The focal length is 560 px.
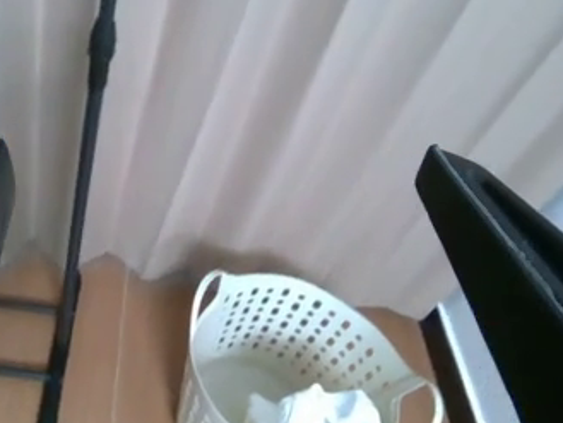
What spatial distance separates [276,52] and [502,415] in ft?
3.156

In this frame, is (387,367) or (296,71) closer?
(296,71)

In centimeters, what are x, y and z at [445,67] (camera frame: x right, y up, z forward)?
(28.4, 25.4, 104.2)

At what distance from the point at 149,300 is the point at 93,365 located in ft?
0.756

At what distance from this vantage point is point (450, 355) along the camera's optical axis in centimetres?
153.9

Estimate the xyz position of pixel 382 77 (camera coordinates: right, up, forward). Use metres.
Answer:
(0.178, 0.241, 1.047)

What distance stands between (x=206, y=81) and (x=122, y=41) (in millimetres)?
163

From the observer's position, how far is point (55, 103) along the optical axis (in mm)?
1021

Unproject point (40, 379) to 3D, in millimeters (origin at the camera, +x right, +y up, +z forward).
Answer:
(-522, -368, 1161)

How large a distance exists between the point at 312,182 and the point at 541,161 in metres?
0.462

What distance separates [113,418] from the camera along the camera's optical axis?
3.879 ft

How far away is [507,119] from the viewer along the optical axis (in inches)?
45.56

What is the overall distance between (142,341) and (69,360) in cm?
18.2

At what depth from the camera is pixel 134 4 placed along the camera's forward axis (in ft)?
2.850

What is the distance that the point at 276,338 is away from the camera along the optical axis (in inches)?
52.13

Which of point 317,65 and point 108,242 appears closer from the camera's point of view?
point 317,65

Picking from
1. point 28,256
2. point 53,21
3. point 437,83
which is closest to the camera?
point 53,21

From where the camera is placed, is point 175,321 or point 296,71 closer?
point 296,71

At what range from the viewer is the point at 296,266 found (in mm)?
1487

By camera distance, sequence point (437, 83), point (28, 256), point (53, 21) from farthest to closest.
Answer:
point (28, 256), point (437, 83), point (53, 21)

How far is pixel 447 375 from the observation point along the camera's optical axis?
153.0 cm

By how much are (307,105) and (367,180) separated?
275mm

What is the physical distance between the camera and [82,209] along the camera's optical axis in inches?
34.87
